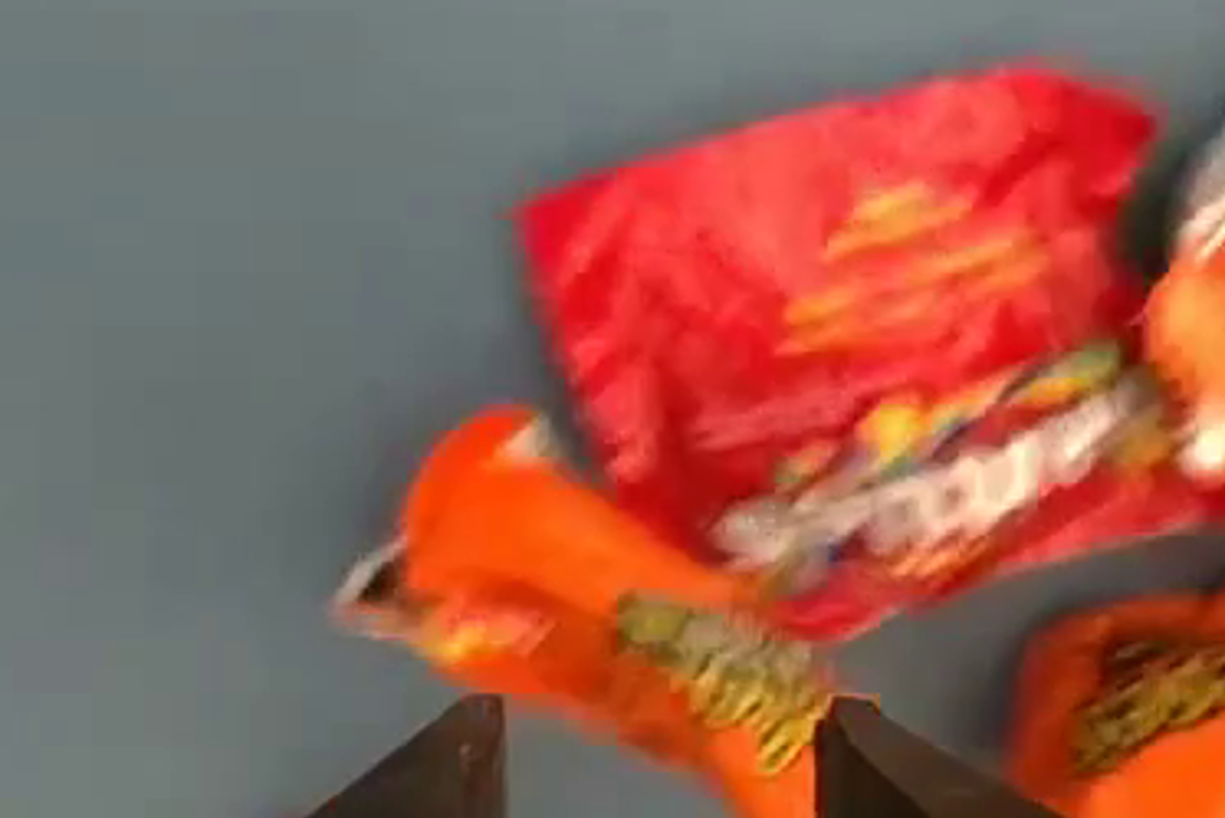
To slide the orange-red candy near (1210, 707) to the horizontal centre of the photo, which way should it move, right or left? left
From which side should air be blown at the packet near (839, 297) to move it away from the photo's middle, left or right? left
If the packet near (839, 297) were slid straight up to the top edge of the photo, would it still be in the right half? yes
